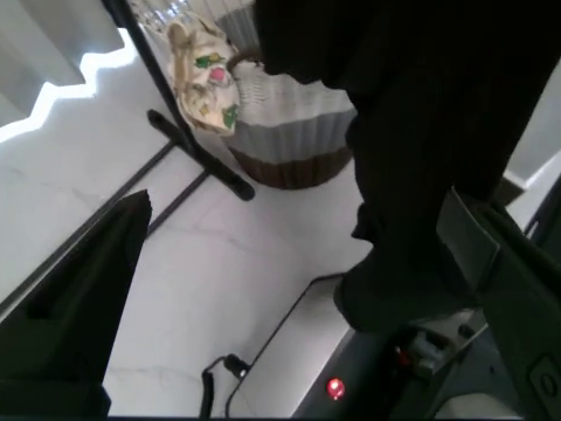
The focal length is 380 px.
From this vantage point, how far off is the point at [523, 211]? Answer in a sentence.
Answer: The point at [523, 211] lies at roughly 883 mm from the camera.
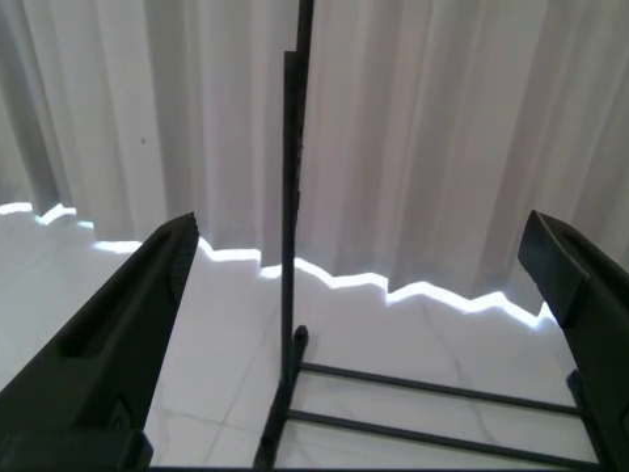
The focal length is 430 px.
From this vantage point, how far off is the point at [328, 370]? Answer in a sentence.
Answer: The point at [328, 370] lies at roughly 1034 mm from the camera.
